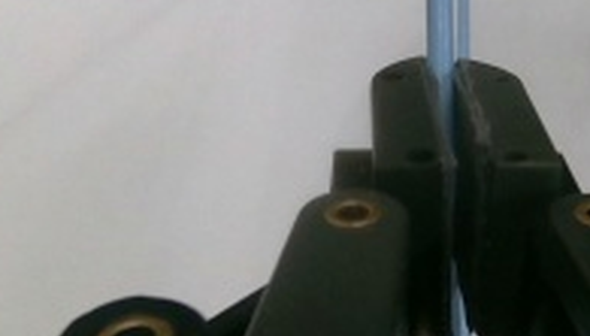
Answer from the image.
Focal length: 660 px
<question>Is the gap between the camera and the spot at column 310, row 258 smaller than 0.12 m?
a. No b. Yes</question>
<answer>b</answer>
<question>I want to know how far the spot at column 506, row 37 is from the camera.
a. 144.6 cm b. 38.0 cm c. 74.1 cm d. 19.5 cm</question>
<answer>b</answer>
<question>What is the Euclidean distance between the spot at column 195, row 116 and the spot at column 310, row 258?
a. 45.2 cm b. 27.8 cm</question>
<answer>b</answer>
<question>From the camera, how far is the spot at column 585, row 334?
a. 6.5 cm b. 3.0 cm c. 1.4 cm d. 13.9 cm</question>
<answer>a</answer>
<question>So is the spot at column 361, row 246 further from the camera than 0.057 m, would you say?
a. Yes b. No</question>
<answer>a</answer>
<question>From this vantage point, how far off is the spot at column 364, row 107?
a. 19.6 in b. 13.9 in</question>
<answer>b</answer>
